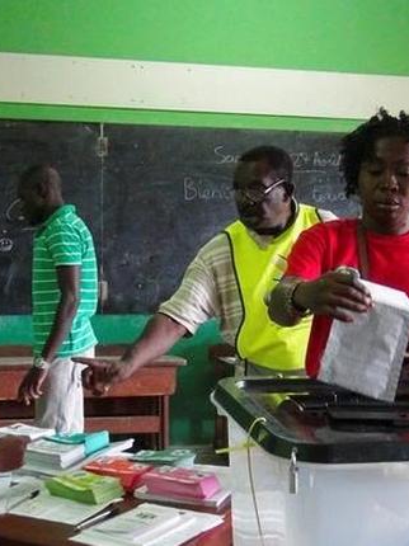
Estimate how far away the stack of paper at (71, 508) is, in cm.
172.7
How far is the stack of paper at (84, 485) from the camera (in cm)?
180.1
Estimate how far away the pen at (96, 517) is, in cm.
169.9
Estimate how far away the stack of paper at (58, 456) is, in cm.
200.6
